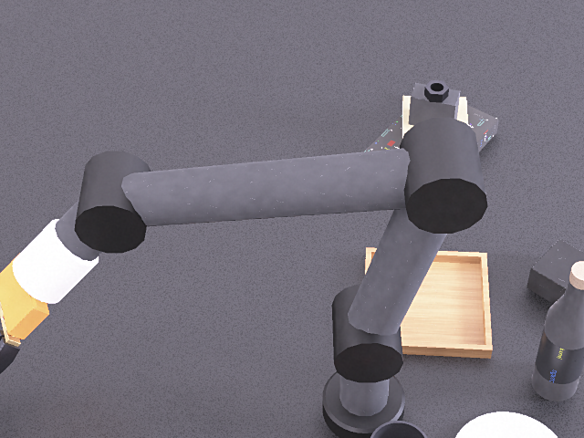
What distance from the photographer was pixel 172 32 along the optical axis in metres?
1.995

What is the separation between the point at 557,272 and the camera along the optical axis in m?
1.535

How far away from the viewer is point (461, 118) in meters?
1.739

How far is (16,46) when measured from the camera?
6.481 feet

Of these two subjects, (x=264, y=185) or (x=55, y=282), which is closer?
(x=264, y=185)

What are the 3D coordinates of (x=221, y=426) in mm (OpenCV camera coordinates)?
(-92, 270, 1428)

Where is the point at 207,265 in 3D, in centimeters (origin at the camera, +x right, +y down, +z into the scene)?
(-12.4, 6.9, 161.5)

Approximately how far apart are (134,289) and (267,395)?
26.9cm

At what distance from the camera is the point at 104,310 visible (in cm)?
156.2

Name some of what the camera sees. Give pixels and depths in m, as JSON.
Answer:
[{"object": "nut", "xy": [436, 91], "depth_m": 1.669}]

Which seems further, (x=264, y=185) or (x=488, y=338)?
(x=488, y=338)

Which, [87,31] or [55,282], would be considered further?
[87,31]

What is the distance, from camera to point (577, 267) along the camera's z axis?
4.258 ft

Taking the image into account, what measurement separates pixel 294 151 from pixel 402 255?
25.01 inches

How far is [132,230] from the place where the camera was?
4.086 ft

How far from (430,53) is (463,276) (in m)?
0.516

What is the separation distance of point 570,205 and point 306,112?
461 mm

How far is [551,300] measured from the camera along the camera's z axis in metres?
1.552
